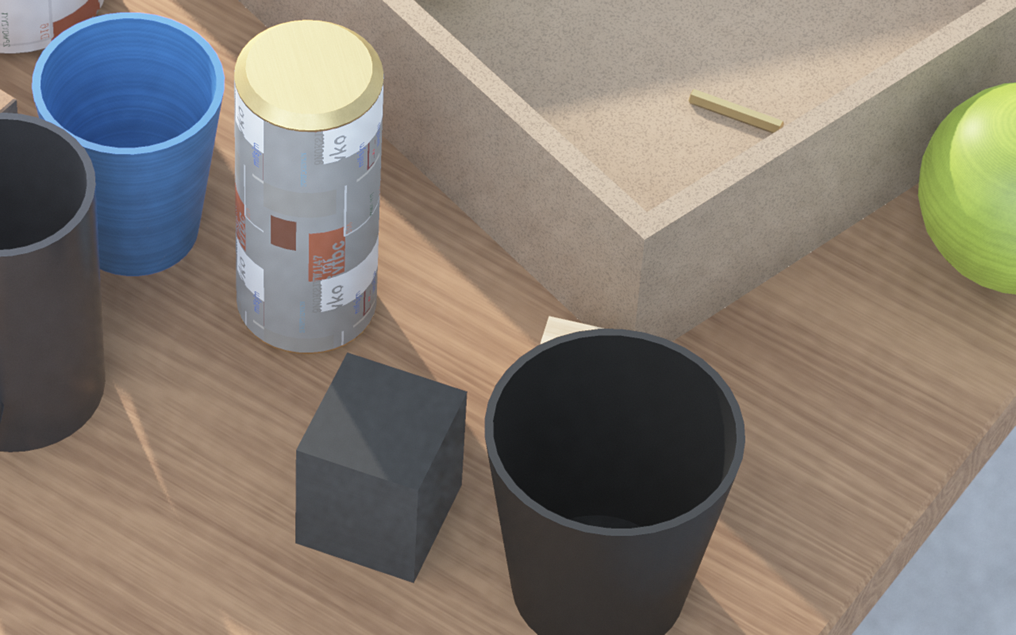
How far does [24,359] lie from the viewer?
1.485 meters

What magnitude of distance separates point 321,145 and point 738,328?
20.1 centimetres

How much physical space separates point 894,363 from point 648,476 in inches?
5.06

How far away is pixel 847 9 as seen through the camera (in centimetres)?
168.3

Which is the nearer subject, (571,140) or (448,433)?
(448,433)

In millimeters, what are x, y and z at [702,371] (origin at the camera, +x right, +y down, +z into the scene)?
(68, 19, 1448)

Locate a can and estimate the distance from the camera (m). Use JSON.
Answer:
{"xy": [307, 185], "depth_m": 1.481}

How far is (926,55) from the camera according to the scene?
157.0 centimetres

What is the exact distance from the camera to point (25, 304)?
1.462 m

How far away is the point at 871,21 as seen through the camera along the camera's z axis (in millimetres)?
1679

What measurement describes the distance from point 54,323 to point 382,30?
0.636 feet

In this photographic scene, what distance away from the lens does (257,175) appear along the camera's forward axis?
1.487 meters

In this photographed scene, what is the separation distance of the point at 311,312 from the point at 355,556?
9.8cm

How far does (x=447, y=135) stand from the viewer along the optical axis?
1.588 metres

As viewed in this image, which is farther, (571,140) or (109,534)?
(571,140)

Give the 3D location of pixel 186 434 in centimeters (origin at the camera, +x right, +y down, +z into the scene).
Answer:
(-11.9, 4.3, 153.5)

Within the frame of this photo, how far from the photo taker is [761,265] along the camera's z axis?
62.31 inches
